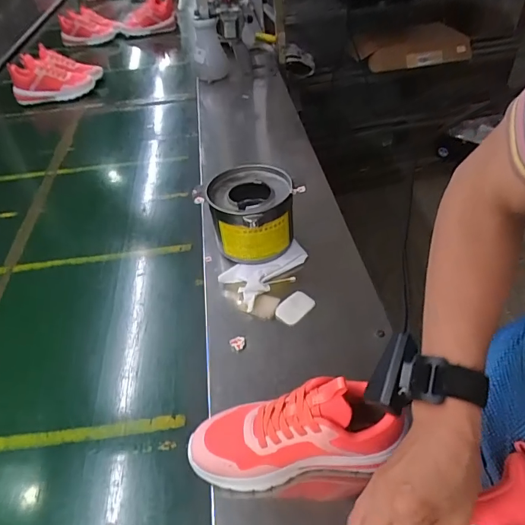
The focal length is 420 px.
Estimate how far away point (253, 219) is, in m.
0.656
